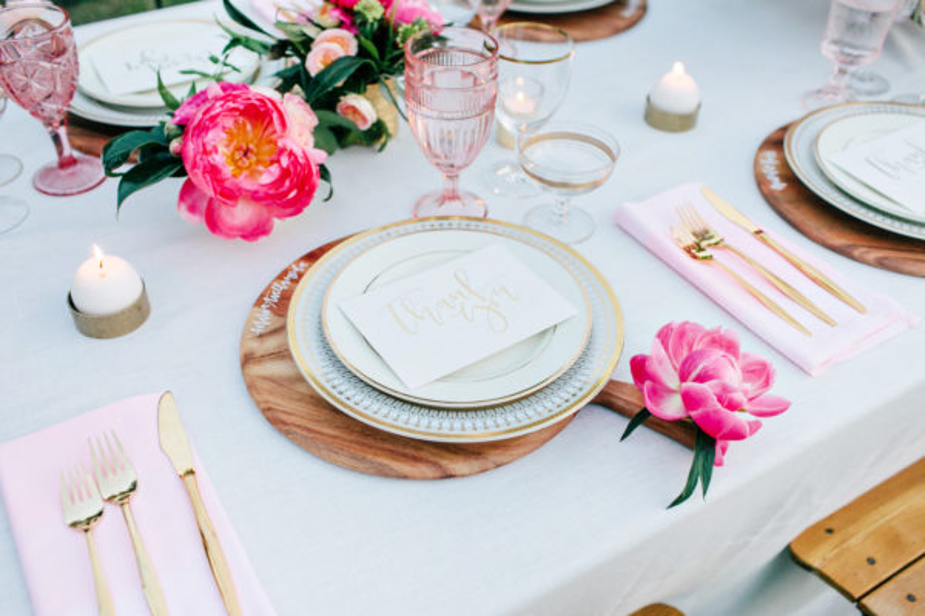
<question>The wooden charger plate at (361, 436), length end to end?
a) 11.0 centimetres
b) 20.4 centimetres
c) 37.7 centimetres</question>
<answer>c</answer>
<question>What's your best estimate of how long the gold rimmed glass charger at (454, 418) is?
a) 43.1 centimetres
b) 27.4 centimetres</question>
<answer>b</answer>
<question>How much does the white place card at (457, 313) measure along its longest side?
a) 34.8 centimetres
b) 4.1 centimetres
c) 8.3 centimetres
d) 17.0 centimetres</question>
<answer>d</answer>
